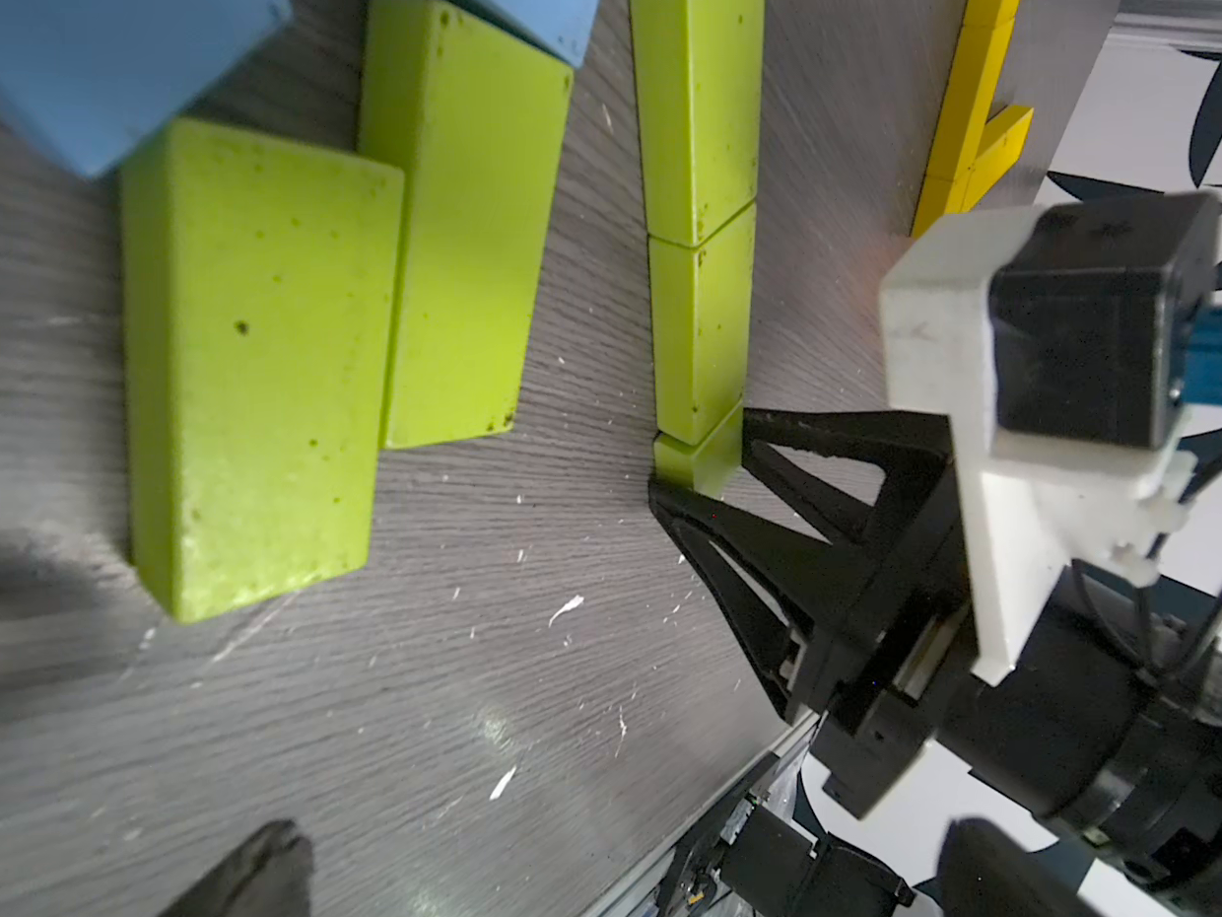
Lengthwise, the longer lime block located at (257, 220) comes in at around 0.060 metres.
